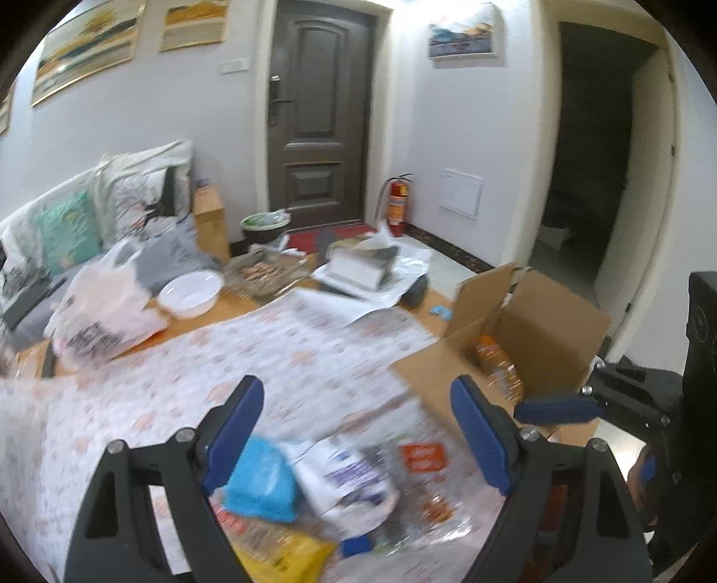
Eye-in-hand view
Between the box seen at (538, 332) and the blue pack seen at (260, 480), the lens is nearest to the blue pack.
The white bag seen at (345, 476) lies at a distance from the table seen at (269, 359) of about 23.3 cm.
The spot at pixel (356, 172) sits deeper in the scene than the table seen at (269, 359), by 175.2 cm.
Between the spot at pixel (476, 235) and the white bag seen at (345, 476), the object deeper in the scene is the spot at pixel (476, 235).
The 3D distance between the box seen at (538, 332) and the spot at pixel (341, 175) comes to 212.4 cm.
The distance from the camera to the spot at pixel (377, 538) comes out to 19.1 cm.
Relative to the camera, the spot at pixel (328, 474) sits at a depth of 20.6 cm.
